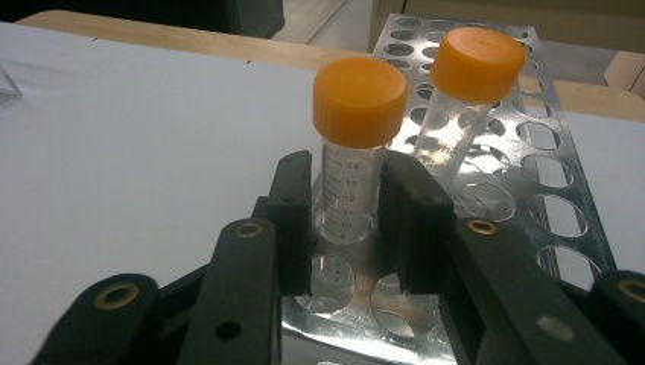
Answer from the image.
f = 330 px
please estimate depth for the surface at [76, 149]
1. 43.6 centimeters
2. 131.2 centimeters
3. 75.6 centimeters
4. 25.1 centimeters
4
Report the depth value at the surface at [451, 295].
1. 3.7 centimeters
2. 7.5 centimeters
2
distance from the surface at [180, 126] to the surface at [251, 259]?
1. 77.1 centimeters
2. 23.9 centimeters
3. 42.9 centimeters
2
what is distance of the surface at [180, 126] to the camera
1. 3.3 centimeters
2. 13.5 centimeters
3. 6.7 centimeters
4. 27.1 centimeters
4
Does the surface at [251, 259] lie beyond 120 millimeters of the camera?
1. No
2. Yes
1
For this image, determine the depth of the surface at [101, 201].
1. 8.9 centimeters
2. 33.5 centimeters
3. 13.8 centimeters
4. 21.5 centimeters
4
